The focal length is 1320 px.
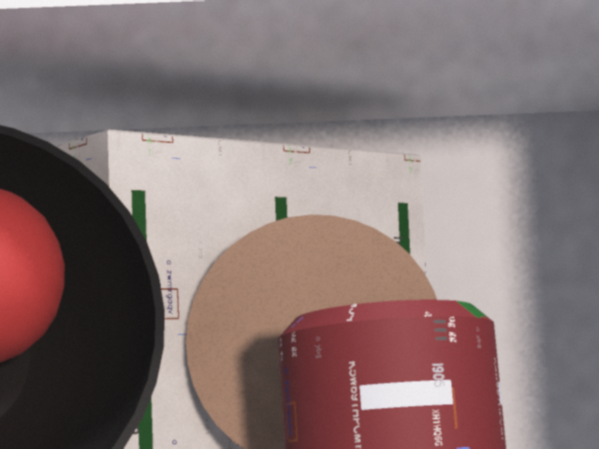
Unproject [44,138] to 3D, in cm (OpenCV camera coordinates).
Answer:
(-11.6, -3.9, 59.9)

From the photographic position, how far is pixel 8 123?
1.880 ft

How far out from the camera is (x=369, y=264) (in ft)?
1.542

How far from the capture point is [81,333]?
456 mm

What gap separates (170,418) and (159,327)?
0.053 metres

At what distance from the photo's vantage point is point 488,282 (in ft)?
1.949

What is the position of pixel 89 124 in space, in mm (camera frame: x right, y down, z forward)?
(-93, -44, 584)

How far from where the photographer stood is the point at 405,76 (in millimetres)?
506

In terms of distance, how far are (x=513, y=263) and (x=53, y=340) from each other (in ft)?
0.748

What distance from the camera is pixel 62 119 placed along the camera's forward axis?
56.7cm

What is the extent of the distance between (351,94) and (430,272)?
10.0 centimetres

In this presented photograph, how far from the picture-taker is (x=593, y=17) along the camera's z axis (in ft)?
1.393

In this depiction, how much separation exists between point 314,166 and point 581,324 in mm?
158

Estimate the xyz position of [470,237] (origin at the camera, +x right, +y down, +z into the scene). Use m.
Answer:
(0.077, 0.006, 0.596)

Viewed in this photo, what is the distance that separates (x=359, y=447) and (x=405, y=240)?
16.8cm

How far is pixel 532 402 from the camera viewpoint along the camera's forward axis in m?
0.589

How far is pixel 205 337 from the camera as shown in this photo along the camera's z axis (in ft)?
1.528

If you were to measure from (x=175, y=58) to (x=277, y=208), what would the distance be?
2.97 inches

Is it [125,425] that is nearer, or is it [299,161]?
[125,425]
